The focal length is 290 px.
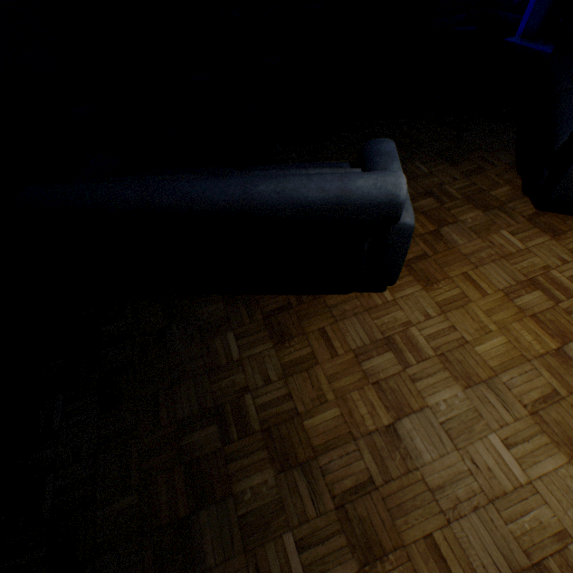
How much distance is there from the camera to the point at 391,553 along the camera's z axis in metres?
1.41

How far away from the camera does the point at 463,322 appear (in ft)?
6.82

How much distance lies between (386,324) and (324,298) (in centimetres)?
51

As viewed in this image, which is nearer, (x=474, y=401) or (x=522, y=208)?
(x=474, y=401)

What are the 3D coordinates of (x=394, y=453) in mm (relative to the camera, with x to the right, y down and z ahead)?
(614, 946, 1654)

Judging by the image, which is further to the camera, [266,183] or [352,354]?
[352,354]

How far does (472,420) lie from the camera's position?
171cm

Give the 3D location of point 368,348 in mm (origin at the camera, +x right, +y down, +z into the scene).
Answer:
(578, 436, 2032)

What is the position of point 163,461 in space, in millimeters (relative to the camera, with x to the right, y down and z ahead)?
(-739, 1047, 1744)

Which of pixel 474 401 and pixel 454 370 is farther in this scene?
pixel 454 370

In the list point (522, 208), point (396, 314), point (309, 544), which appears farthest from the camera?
point (522, 208)

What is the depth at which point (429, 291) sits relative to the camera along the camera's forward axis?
89.1 inches

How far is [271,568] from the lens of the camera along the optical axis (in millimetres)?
1424

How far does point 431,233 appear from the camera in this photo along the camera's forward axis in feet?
8.57

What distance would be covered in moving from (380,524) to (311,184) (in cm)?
180

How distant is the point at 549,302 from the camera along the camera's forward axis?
2.11 metres

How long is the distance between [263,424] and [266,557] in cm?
60

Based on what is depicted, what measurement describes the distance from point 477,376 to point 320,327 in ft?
3.44

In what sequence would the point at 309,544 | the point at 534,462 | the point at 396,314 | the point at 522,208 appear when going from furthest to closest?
the point at 522,208 → the point at 396,314 → the point at 534,462 → the point at 309,544

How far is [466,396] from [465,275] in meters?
0.98

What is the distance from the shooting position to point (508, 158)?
124 inches

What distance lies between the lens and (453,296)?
2.21 m

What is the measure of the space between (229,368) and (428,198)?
8.16ft
